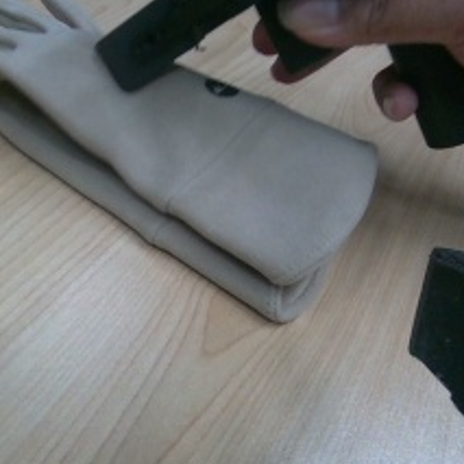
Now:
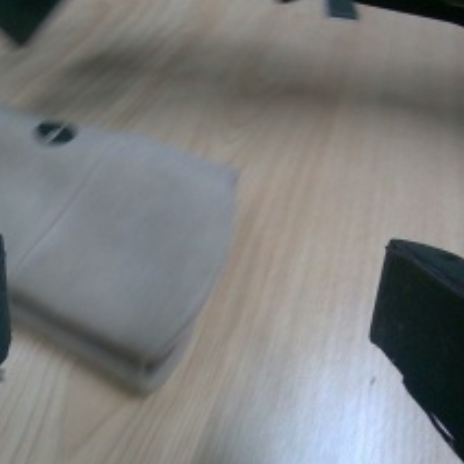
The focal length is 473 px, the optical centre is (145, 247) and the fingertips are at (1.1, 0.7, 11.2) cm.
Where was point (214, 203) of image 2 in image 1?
[356, 165]
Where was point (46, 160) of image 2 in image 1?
[211, 108]
